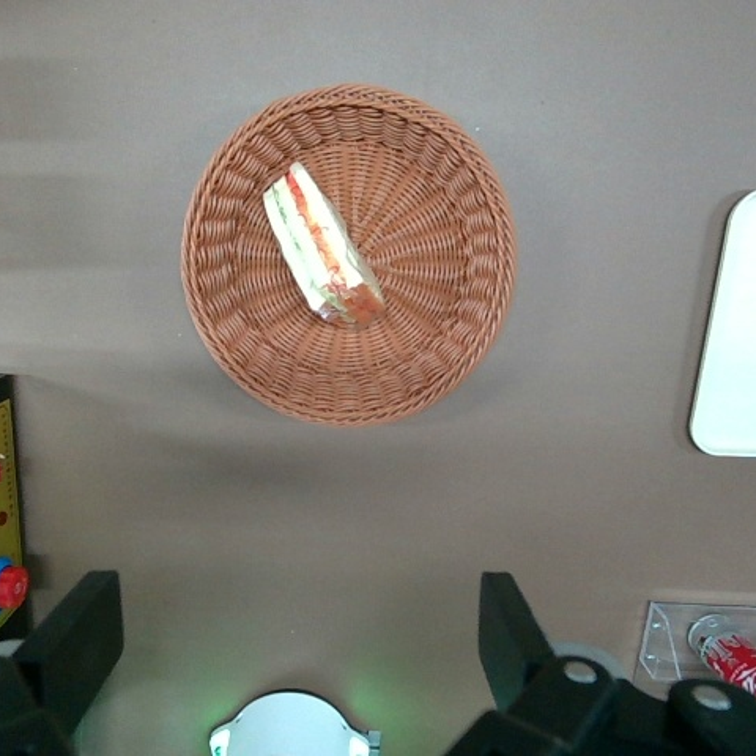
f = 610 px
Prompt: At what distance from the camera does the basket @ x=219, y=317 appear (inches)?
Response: Around 22.3 in.

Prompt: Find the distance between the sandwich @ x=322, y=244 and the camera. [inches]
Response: Around 19.1 in.

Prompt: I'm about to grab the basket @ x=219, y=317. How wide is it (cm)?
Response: Around 29.2 cm.

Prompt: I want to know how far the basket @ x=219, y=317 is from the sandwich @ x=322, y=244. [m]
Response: Around 0.137 m.

